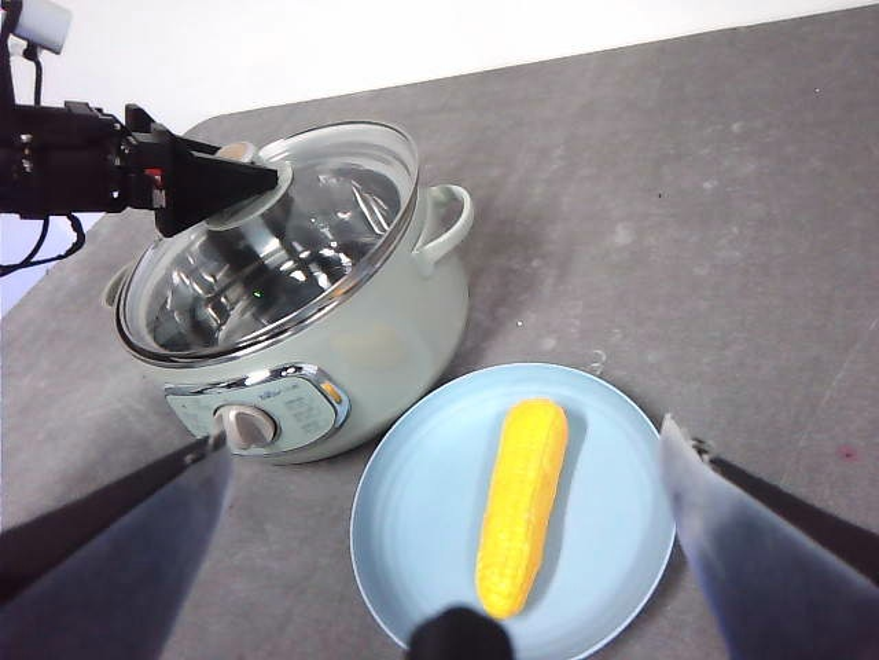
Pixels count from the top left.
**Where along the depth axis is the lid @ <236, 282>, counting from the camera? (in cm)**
approx. 53.3 centimetres

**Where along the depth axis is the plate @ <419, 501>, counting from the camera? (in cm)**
approx. 41.3 centimetres

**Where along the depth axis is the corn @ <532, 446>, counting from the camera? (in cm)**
approx. 37.3 centimetres

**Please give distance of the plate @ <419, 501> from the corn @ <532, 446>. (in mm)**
approx. 92 millimetres

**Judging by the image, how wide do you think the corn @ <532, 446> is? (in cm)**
approx. 3.6 centimetres

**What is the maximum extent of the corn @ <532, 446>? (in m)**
approx. 0.131 metres

